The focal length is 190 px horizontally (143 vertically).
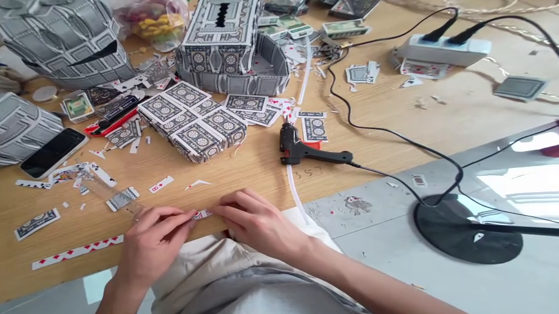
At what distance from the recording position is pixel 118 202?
26.0 cm

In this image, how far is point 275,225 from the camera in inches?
10.22

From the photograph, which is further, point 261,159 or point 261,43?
point 261,43

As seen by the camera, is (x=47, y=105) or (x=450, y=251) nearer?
(x=47, y=105)

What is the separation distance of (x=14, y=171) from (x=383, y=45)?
898 mm

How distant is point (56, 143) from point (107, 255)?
1.217 ft

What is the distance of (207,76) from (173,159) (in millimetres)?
232

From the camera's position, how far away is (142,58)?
425mm

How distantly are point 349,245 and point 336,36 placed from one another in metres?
1.108

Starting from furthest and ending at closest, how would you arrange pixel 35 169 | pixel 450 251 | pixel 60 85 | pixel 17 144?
pixel 450 251 > pixel 60 85 > pixel 35 169 > pixel 17 144

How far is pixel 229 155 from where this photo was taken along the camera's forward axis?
352 millimetres

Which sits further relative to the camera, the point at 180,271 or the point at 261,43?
the point at 261,43

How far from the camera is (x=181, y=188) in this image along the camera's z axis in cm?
30.3

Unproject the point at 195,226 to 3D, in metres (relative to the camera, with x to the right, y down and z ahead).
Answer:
(-0.130, 0.152, 0.279)

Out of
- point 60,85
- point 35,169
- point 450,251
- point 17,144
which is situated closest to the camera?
point 17,144

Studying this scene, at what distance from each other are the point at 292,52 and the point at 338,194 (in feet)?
3.079

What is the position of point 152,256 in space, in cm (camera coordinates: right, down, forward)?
(-15.5, 17.2, 20.2)

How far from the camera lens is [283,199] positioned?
1.110 feet

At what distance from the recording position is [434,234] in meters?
1.235

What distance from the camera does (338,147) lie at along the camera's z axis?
411 mm

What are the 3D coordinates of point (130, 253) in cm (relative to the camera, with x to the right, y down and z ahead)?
(-18.3, 16.8, 19.2)

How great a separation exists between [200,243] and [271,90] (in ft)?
1.537

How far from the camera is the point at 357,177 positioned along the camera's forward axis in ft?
1.294
